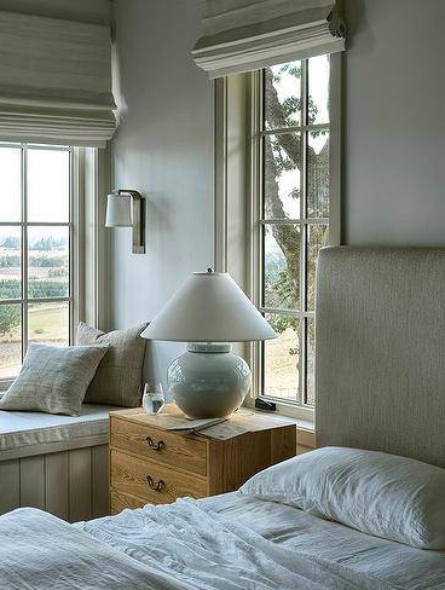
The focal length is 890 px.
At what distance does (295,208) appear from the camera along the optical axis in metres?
3.58

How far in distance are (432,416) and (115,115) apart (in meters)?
2.35

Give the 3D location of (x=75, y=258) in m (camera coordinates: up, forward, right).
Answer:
(0.19, 4.51, -0.75)

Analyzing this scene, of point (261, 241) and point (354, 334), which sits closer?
point (354, 334)

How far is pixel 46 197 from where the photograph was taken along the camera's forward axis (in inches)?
174

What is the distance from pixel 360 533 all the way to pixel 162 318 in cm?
119

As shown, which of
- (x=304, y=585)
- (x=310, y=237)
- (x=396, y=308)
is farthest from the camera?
(x=310, y=237)

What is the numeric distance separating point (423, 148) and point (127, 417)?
1.52m

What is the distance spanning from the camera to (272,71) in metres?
3.68

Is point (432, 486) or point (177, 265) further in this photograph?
point (177, 265)

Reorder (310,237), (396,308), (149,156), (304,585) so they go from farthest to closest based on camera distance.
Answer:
(149,156) → (310,237) → (396,308) → (304,585)

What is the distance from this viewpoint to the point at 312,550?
2.33 meters

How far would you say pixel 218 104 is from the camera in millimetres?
3743

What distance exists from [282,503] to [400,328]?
0.68 meters

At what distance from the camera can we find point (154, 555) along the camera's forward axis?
7.46ft

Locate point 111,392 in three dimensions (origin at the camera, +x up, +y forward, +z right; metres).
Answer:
(-0.45, 4.17, -0.52)

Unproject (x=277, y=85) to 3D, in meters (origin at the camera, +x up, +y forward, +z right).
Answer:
(0.87, 3.65, 0.23)

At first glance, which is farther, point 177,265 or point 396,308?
point 177,265

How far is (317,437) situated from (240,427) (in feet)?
0.92

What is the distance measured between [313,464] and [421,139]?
1.12 m

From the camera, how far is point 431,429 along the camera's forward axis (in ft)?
9.18

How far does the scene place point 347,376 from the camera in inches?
121

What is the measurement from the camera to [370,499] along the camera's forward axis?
246 cm
